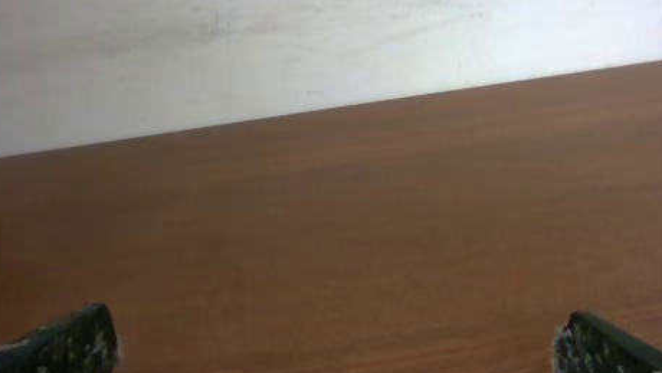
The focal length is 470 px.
Operator: What distance is the surface at [324, 10] from the camera at in cm? Leave out the unit.
Robot: 55.8
Operator: I'd like the distance from the camera to the surface at [0, 356]. I need it in cm. Leave out the unit.
Robot: 7.2
Operator: Estimate the distance between the camera and the surface at [377, 300]. I need it in cm. Leave out the unit.
Robot: 32.7
